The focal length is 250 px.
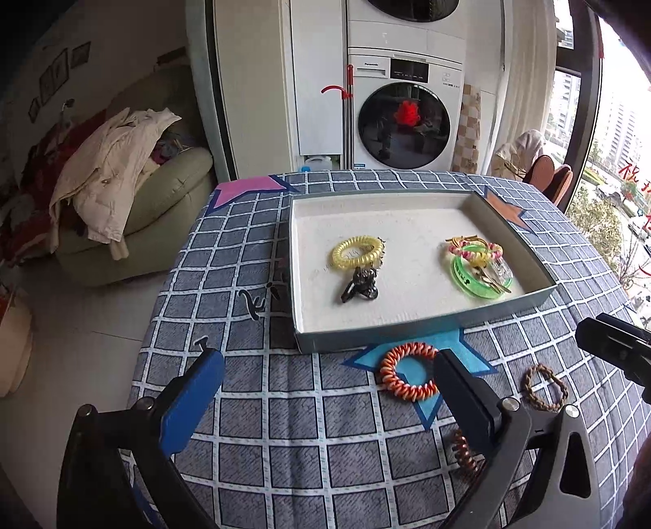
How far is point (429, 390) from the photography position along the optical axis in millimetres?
170

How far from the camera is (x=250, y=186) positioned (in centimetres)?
43.5

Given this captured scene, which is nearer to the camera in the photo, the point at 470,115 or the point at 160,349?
the point at 160,349

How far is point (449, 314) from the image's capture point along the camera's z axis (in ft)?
0.613

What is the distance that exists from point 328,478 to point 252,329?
0.145 meters

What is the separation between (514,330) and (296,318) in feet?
0.729

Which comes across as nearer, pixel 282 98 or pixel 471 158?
pixel 282 98

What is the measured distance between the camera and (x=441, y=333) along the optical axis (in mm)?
212

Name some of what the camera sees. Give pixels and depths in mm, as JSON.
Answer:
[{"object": "tray", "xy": [406, 331], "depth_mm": 196}]

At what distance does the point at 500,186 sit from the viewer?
1.431ft

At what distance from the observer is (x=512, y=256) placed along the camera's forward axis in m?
0.273

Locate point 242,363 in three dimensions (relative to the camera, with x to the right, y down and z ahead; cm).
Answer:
(-7.5, 7.4, 20.1)

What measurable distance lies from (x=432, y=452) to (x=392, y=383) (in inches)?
2.60

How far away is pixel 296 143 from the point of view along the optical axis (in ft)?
3.783

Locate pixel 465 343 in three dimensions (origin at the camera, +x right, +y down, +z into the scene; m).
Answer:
(0.128, 0.060, 0.204)

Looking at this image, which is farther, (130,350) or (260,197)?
(130,350)

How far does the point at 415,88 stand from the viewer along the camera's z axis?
0.918 m

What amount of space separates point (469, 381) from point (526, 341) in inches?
7.76
